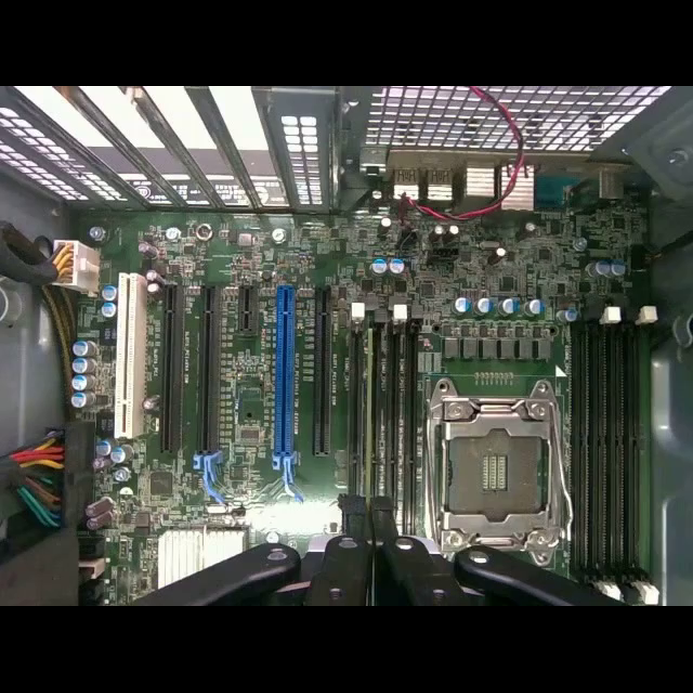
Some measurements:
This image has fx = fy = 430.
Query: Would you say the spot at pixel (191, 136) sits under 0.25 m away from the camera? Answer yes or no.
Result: yes
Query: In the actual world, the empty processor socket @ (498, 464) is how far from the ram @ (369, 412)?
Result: 0.080 m
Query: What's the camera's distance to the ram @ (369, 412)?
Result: 0.218 m
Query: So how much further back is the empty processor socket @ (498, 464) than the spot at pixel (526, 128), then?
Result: 0.051 m
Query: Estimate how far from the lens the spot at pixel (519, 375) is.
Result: 0.238 m
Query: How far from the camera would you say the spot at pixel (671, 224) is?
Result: 0.225 m
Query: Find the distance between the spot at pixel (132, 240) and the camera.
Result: 0.235 m
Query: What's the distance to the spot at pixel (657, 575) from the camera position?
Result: 0.232 m
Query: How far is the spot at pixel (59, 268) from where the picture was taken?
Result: 0.202 m
